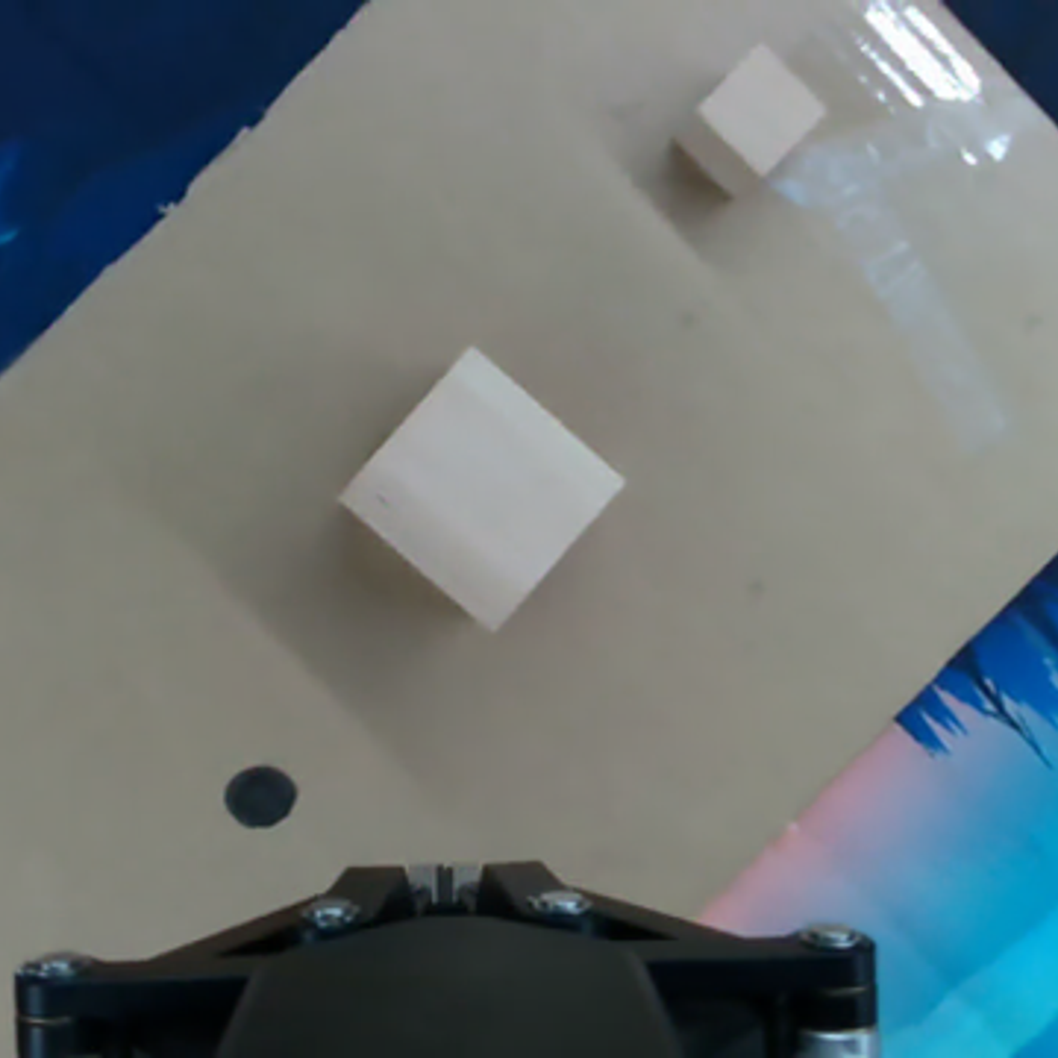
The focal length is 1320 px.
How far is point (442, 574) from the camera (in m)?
0.383
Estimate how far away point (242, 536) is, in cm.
43.6
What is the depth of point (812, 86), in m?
0.447
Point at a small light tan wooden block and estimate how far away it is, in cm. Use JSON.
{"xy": [486, 486], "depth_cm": 38.3}
